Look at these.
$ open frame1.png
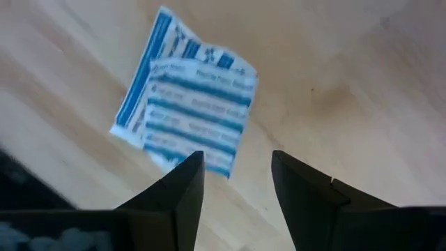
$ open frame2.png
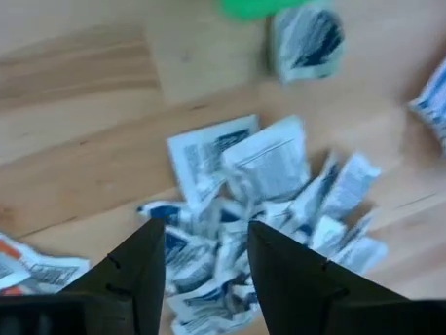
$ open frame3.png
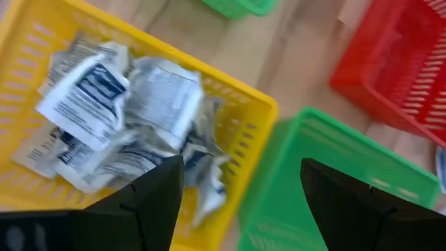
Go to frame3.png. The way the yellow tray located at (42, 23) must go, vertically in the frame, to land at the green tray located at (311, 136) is down.
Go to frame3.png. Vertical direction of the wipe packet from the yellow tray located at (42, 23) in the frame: down
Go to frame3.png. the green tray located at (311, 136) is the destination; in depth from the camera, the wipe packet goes farther
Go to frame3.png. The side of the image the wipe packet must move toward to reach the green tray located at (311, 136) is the right.
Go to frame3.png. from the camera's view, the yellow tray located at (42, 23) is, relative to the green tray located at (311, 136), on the left.
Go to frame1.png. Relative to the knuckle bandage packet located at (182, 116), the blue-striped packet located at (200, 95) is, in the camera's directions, 0.4 in to the right, 0.4 in up and 0.3 in back.
